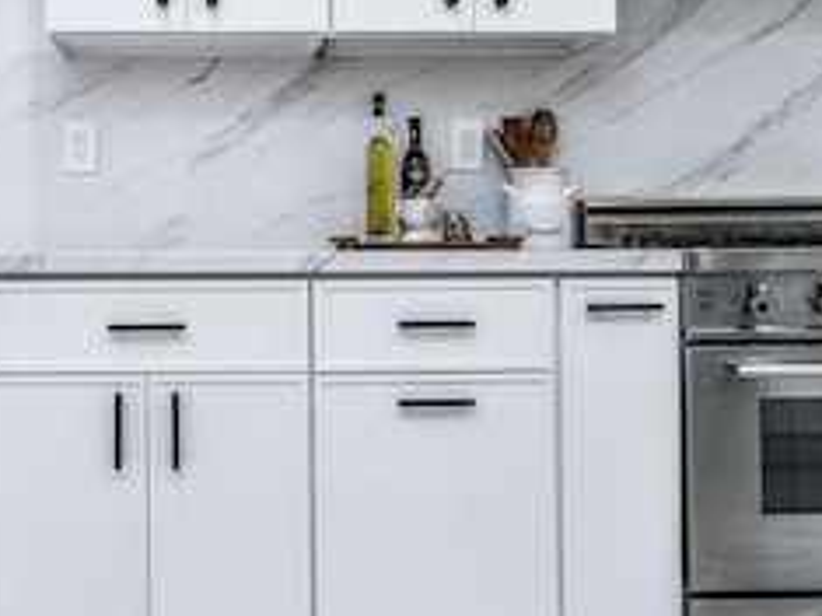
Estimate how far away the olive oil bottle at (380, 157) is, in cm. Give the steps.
Edges: (380, 92), (380, 240)
True size ≈ 33.2 cm
Size in the image = 240 - 92 = 148 px
Focal length ≈ 1400 px
Distance = focal length · true size / size in the image = 1400 · 33.2 / 148 = 314.1 cm
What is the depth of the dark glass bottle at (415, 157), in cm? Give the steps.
Edges: (418, 116), (415, 199)
True size ≈ 18.7 cm
Size in the image = √((418 - 415)² + (199 - 116)²) = 83 px
Distance = focal length · true size / size in the image = 1400 · 18.7 / 83 = 315.4 cm
